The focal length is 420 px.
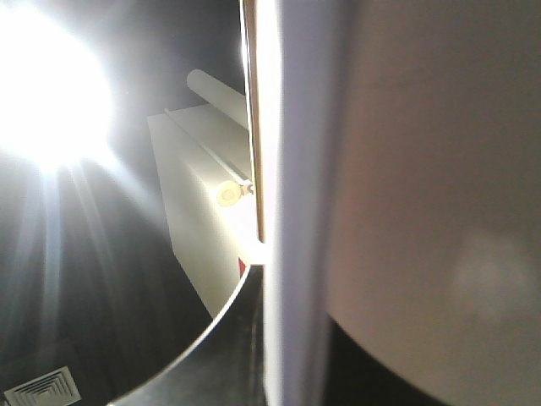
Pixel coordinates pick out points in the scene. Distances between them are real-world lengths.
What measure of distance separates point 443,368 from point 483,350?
0.034 meters

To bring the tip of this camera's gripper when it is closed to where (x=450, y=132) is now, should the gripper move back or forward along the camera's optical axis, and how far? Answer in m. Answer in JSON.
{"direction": "forward", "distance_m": 0.163}

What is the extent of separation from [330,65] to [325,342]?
0.166 ft

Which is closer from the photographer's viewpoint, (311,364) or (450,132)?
(311,364)

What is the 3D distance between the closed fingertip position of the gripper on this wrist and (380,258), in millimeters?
263

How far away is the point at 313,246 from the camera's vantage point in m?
0.080

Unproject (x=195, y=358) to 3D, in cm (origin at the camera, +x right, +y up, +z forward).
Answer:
(-1.3, -2.8, 7.1)

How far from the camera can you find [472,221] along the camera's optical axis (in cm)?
29.3

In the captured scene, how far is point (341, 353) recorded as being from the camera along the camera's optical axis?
0.075 metres

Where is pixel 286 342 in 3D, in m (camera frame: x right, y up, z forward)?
(0.003, -0.034, 0.094)

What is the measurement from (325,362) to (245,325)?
1.9 centimetres

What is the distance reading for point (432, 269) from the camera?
1.079 ft

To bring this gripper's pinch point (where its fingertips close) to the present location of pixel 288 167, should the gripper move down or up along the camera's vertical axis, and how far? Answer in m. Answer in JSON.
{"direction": "up", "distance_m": 0.034}

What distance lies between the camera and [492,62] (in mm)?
247

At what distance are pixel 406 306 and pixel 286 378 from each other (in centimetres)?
29.0

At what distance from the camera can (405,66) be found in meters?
0.288

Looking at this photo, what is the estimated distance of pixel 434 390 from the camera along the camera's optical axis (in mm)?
311

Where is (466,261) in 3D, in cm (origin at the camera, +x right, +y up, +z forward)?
(14.0, -5.1, 30.5)

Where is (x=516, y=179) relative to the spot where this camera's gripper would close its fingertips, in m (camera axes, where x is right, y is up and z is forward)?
(0.150, 0.037, 0.139)

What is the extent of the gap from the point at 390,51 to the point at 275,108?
0.258m

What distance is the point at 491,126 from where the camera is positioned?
26.2cm

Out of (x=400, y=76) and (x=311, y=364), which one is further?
(x=400, y=76)

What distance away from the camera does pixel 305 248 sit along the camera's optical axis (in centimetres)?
7.4

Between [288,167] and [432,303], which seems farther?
[432,303]

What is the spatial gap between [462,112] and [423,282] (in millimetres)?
140
